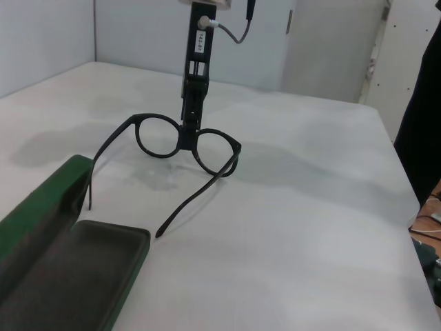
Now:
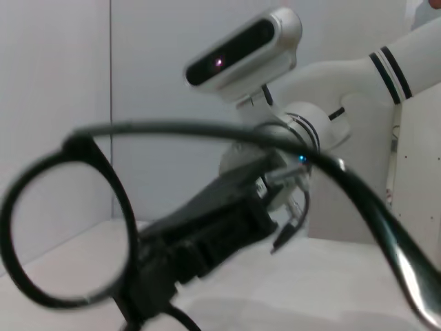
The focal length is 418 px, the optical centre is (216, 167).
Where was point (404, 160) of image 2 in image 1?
[393, 29]
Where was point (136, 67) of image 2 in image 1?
out of view
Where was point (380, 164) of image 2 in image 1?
[368, 32]
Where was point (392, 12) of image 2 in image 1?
out of view
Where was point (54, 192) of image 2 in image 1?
[38, 28]
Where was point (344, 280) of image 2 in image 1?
[301, 124]
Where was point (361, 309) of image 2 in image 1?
[308, 145]
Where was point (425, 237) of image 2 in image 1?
[398, 107]
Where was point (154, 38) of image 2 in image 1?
out of view
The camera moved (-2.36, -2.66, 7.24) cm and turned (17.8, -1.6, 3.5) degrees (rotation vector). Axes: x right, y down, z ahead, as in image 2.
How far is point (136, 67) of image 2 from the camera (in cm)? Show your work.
Same point in image 1: out of view, so can't triangulate
Estimated depth ≈ 82.0 cm
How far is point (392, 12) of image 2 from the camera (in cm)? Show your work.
Same point in image 1: out of view, so can't triangulate
Estimated depth ≈ 139.2 cm
